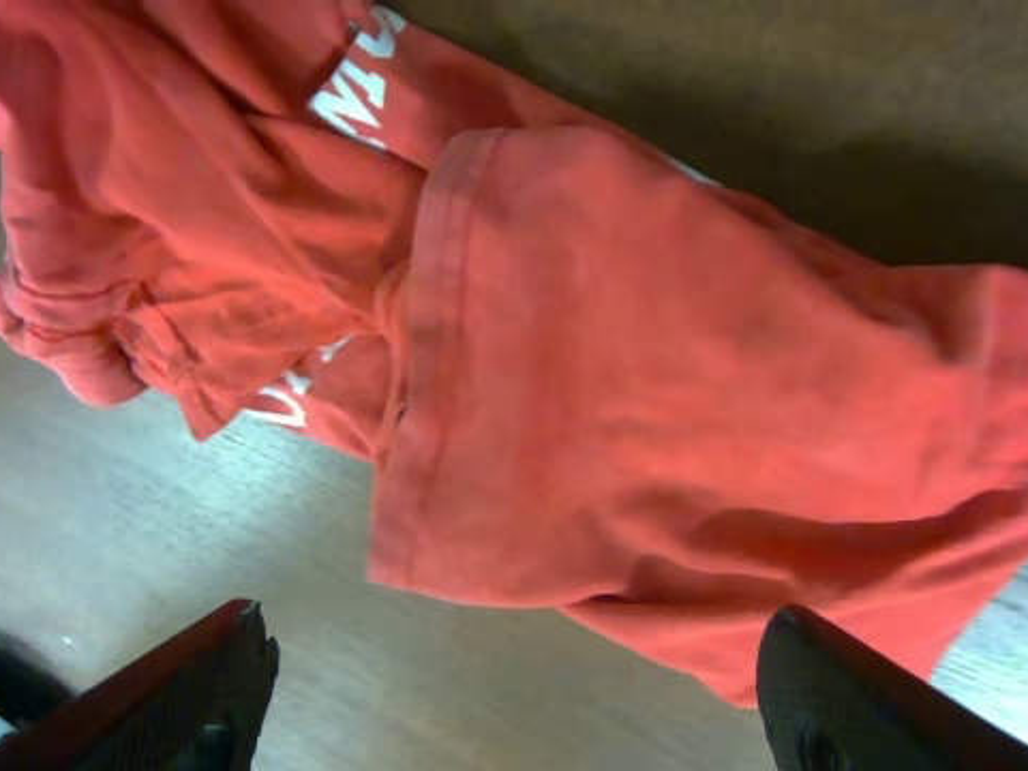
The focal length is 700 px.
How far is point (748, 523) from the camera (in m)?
0.198
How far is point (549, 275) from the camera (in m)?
0.189
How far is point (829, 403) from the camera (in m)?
0.173
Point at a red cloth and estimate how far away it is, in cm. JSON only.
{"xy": [699, 420], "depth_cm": 18.9}
